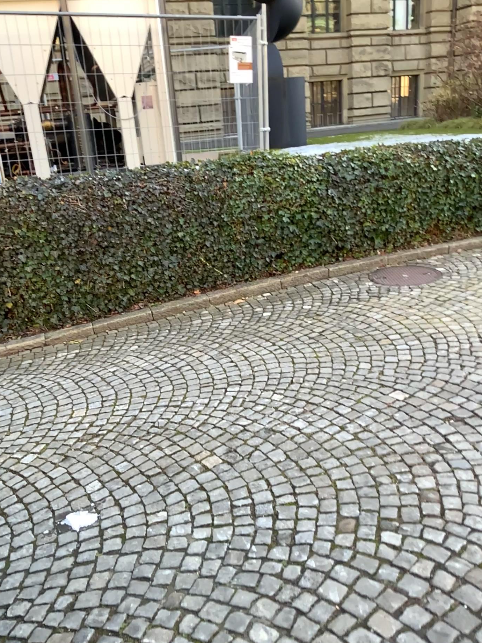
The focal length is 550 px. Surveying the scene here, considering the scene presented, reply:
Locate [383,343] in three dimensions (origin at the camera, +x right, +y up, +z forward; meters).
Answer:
(1.16, -0.18, 4.50)

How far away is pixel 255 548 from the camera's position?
2415 mm

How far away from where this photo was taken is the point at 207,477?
119 inches

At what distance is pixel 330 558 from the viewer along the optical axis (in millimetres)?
2290

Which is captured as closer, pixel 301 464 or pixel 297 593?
pixel 297 593

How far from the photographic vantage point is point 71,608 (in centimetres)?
223

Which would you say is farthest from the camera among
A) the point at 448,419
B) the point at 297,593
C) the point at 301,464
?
the point at 448,419

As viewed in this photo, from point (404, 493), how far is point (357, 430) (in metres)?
0.66

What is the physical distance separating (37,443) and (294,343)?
84.9 inches

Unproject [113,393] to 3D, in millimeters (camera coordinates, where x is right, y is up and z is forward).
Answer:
(-975, -552, 4241)

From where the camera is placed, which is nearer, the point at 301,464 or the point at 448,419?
the point at 301,464

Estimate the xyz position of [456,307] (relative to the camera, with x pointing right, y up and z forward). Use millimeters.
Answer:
(1941, 128, 4979)

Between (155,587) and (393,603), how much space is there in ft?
3.07

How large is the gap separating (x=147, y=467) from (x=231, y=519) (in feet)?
2.48

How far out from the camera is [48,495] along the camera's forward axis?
120 inches

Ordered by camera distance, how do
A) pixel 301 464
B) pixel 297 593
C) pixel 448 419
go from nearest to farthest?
1. pixel 297 593
2. pixel 301 464
3. pixel 448 419

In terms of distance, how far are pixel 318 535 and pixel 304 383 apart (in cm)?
163

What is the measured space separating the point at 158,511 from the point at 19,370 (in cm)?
274

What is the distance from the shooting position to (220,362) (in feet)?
14.9

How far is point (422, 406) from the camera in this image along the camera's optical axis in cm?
346

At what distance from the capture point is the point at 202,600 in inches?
85.3

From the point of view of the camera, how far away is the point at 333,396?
3.76 metres
